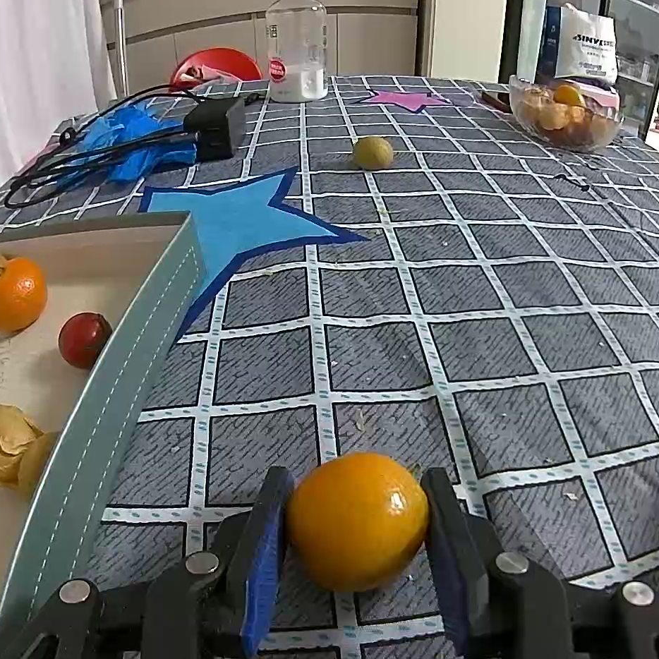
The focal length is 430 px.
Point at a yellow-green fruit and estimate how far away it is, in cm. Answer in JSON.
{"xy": [372, 151], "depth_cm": 26.6}
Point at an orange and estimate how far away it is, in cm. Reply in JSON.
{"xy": [360, 511], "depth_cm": 9.3}
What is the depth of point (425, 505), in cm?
10.1
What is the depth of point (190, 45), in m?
1.094
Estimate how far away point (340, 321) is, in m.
0.175
